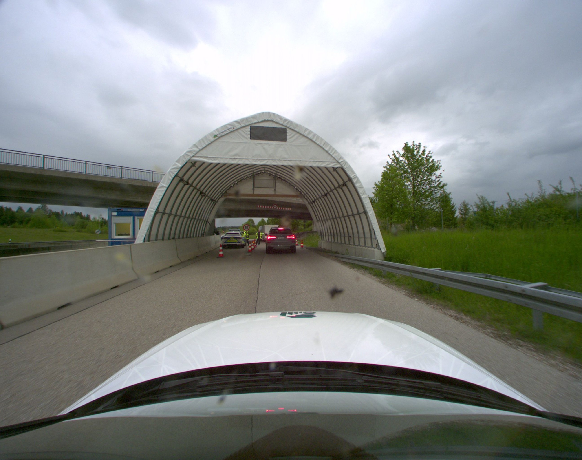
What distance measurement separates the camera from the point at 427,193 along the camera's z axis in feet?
85.8

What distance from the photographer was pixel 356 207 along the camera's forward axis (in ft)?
38.3

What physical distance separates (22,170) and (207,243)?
16.1 metres

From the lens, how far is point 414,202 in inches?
920

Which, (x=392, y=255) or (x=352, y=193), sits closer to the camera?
(x=392, y=255)

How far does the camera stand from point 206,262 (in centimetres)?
1053

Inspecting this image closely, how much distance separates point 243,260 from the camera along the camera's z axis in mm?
10945

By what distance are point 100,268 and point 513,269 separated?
10.6 m

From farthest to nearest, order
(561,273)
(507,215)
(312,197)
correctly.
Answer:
1. (312,197)
2. (507,215)
3. (561,273)

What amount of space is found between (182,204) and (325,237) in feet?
39.2

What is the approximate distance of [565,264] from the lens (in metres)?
4.69

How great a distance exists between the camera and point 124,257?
6.78 metres

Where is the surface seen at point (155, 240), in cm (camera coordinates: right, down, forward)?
(-646, 52, 1010)

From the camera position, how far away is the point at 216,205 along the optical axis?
18.9m

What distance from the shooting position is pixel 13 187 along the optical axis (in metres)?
18.4

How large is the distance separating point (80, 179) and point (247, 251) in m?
16.6

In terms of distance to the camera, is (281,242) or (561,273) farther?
(281,242)

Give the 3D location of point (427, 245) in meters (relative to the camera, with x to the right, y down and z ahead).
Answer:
(5.57, 0.68, 9.17)

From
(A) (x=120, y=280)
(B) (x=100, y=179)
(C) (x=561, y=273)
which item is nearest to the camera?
(C) (x=561, y=273)

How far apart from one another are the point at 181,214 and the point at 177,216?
1.07ft

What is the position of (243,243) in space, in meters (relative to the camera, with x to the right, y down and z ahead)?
(-5.14, 1.41, 21.73)

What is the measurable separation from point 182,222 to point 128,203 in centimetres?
1980

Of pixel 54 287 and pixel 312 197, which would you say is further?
pixel 312 197
